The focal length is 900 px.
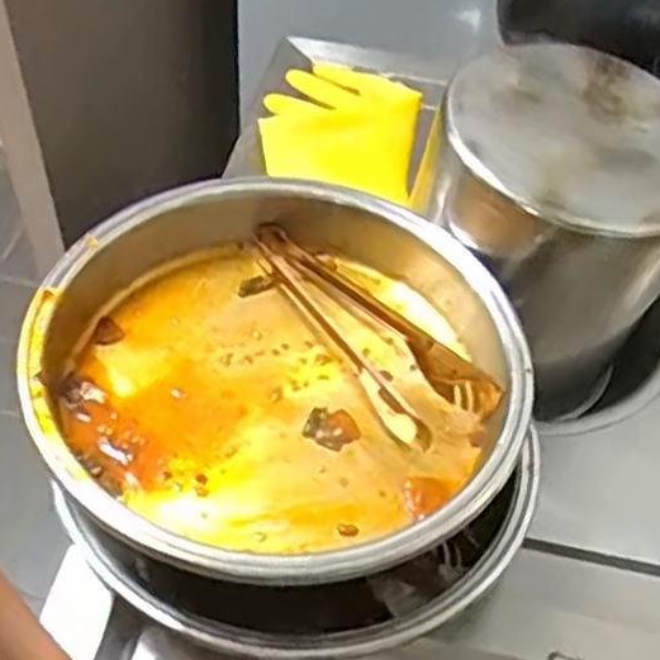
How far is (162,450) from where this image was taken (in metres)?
0.59

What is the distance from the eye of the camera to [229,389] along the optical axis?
629mm

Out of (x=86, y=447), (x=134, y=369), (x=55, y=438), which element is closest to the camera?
(x=55, y=438)

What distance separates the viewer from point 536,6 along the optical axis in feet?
3.04

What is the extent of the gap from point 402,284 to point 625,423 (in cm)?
22.0

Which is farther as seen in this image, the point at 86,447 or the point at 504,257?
the point at 504,257

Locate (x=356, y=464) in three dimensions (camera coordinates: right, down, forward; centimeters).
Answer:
(1.8, 9.0, 60.0)

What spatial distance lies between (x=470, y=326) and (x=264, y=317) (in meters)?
0.15

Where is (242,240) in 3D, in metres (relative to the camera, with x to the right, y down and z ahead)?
(-0.068, -0.070, 0.708)

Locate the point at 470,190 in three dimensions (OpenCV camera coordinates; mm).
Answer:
(99, -98, 646)

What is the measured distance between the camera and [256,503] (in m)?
0.58

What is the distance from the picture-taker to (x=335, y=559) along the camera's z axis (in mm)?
503

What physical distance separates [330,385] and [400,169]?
0.28m

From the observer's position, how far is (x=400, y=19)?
1.55 m

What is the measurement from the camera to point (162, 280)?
68.7 cm

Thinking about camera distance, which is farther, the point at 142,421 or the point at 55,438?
the point at 142,421

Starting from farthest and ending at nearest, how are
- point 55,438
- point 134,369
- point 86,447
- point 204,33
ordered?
point 204,33 > point 134,369 > point 86,447 > point 55,438

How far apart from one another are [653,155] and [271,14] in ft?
4.24

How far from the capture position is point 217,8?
1.23 metres

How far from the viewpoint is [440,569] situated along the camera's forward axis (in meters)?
0.61

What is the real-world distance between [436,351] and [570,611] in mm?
197

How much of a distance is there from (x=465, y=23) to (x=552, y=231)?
2.927 feet

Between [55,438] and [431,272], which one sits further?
[431,272]
